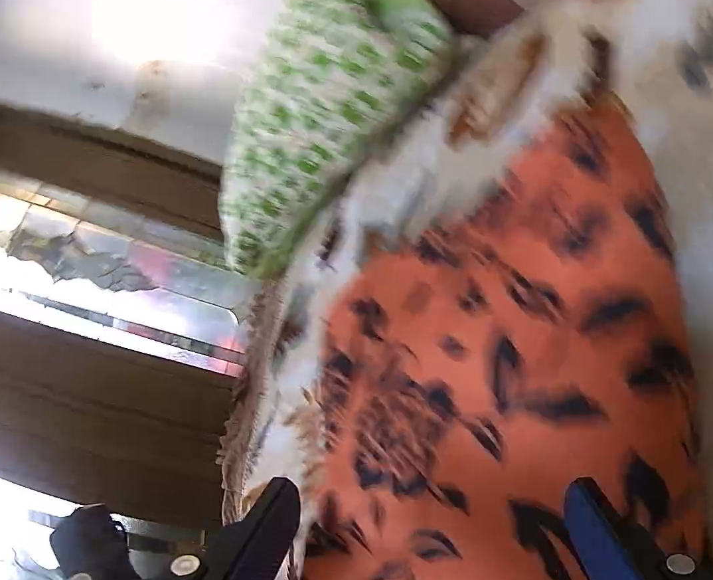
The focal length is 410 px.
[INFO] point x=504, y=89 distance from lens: 35.1 cm
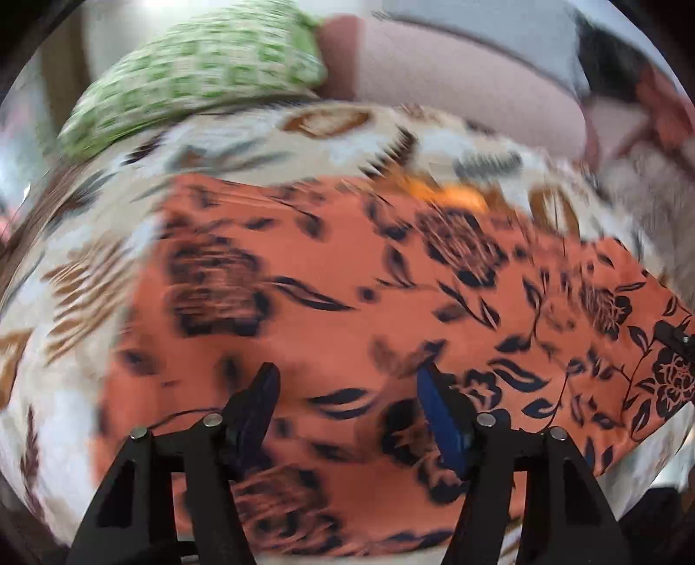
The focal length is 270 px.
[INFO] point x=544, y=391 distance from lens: 12.9 cm
